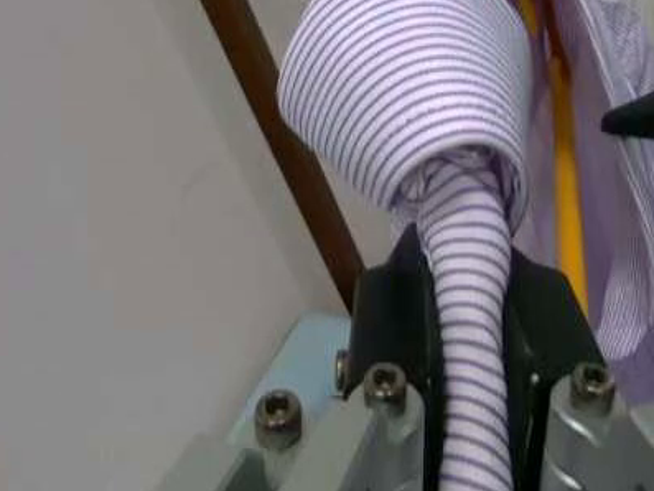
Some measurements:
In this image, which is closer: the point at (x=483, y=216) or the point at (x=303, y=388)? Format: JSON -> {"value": "point at (x=483, y=216)"}
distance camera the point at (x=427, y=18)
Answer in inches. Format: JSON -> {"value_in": 4.8}
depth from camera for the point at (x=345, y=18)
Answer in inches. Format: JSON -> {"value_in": 5.0}
